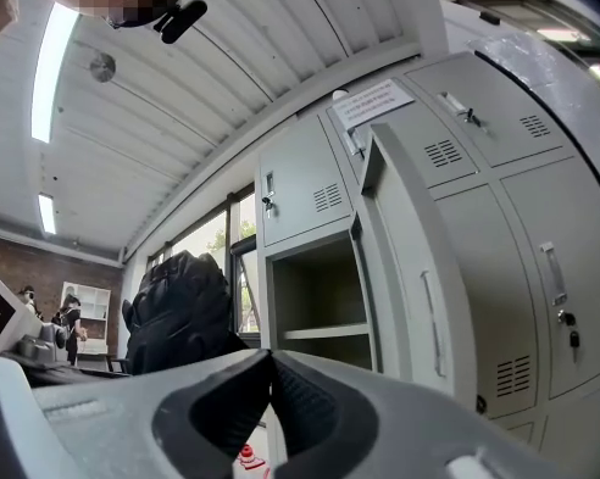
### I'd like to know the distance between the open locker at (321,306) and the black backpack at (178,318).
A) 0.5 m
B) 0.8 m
B

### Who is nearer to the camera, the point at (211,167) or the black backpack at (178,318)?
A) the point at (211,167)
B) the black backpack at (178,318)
B

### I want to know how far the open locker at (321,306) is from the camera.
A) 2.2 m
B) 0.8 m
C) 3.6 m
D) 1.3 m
B

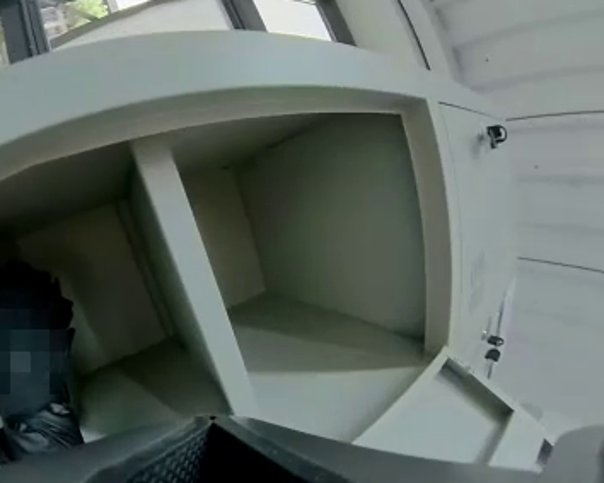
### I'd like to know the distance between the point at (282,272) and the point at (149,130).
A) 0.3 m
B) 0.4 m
B

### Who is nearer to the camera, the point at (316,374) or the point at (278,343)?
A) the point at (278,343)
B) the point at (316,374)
B

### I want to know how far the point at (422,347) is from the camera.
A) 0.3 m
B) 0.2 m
A

